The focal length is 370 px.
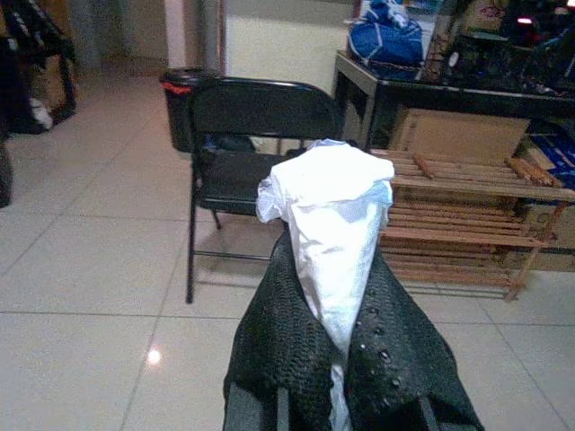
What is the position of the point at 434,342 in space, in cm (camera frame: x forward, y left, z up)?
(6.1, -2.5, -2.1)

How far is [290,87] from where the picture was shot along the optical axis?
2.734ft

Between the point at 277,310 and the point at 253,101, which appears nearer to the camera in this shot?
the point at 277,310

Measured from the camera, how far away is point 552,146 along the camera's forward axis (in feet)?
4.355

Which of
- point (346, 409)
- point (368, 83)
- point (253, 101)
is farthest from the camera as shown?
point (368, 83)

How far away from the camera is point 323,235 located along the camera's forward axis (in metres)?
0.066

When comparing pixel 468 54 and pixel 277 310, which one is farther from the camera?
pixel 468 54

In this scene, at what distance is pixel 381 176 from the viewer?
0.069m

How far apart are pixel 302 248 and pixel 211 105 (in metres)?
0.877

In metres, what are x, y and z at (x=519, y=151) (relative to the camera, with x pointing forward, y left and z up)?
(1.351, -0.862, 0.244)

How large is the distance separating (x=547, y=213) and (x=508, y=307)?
369mm

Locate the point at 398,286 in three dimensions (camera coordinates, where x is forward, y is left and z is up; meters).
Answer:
(0.070, -0.021, -0.014)

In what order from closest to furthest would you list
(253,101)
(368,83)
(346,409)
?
(346,409)
(253,101)
(368,83)

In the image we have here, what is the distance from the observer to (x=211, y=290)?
118.6 centimetres

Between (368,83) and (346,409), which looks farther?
(368,83)

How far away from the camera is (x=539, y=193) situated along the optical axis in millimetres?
1039

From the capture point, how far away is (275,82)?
83.5cm

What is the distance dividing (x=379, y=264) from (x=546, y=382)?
1.303m

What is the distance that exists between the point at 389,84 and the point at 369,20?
45.6cm

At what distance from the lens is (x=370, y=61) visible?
139.0 cm

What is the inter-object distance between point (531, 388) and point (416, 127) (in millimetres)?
848

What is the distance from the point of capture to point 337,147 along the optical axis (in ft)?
0.250
